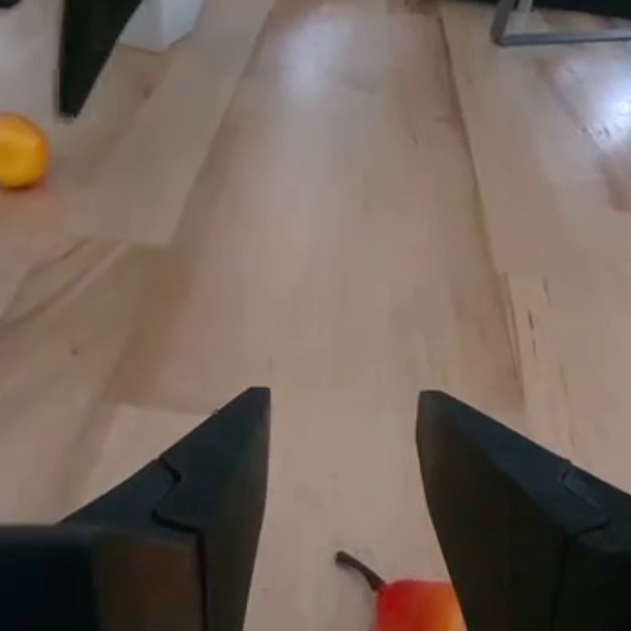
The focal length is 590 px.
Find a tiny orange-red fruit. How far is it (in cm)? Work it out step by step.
Pixel: (9, 143)
Endpoints: (10, 114), (10, 188)
Size in pixels = 188 − 114 = 74 px
Physical size ≈ 3.1 cm
Distance from the camera = focal length × physical size / size in pixels = 590 × 3.1 / 74 = 24.7 cm
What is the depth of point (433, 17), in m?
0.480
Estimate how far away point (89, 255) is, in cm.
23.4
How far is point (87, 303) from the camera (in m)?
0.216
